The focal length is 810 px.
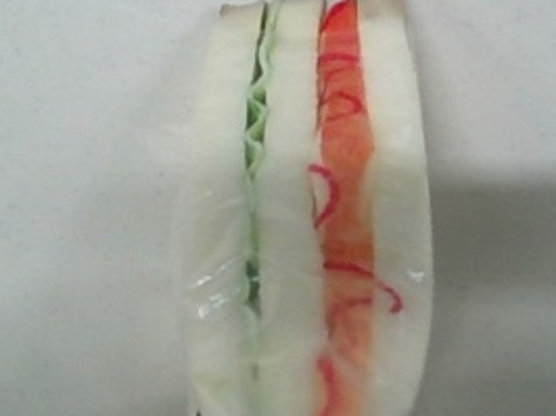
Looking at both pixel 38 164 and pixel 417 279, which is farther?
pixel 38 164

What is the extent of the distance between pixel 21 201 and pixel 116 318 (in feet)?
0.13

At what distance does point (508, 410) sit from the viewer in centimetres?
22.4

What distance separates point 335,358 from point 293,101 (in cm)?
5.3

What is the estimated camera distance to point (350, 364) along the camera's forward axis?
0.14 meters

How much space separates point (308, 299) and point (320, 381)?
1.4cm

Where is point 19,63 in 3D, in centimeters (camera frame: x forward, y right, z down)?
(21.8, -6.6, -3.7)

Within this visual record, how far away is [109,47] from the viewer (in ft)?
0.71

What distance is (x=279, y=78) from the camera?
16.7 cm

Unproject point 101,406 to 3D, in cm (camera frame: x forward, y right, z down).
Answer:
(23.6, -5.0, 5.7)

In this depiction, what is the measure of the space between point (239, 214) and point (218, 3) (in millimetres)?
80

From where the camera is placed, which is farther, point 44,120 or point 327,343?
point 44,120

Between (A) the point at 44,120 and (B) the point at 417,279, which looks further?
(A) the point at 44,120

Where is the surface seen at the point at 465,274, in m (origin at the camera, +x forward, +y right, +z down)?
(0.218, 0.051, 0.018)

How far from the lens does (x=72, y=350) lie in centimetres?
23.3

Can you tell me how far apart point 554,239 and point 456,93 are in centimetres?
4.8

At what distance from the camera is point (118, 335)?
0.23 meters

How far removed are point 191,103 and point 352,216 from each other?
8.3 centimetres

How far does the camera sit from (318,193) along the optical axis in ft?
0.49

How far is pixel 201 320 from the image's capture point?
5.75 inches

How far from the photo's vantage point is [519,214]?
0.698ft
